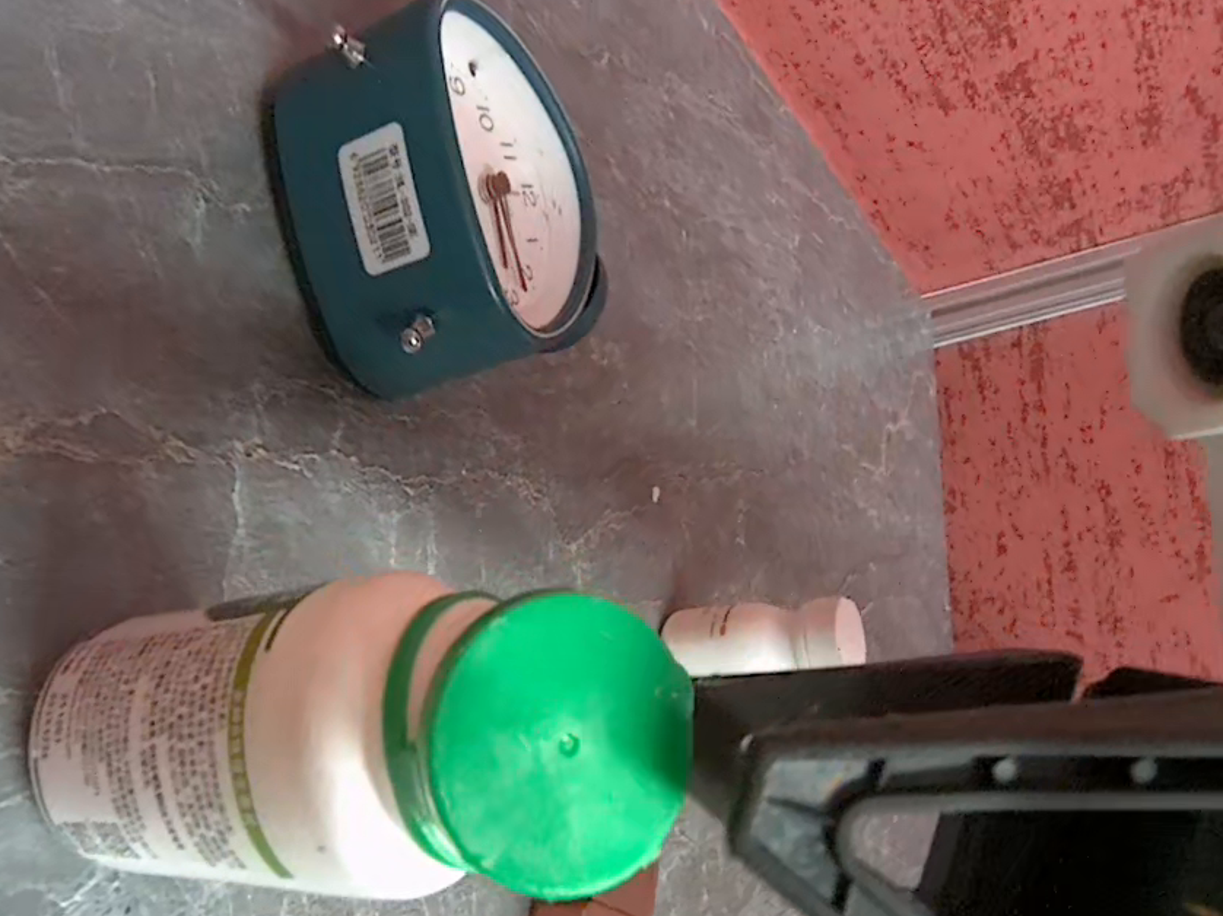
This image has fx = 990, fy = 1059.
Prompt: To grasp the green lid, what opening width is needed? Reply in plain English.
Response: Around 39 mm across.

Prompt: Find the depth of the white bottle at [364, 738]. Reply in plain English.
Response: Around 142 mm.

